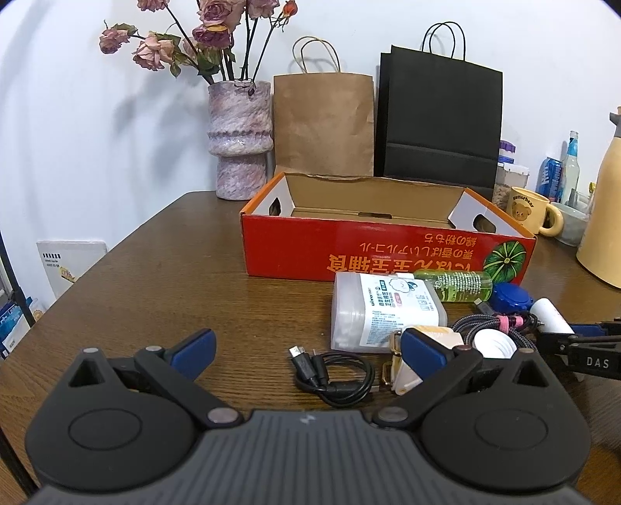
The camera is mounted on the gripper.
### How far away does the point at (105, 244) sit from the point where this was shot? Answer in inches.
29.7 inches.

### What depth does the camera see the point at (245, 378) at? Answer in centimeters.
19.0 centimeters.

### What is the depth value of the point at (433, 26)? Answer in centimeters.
46.0 centimeters.

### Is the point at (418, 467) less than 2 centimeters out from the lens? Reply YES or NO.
NO.

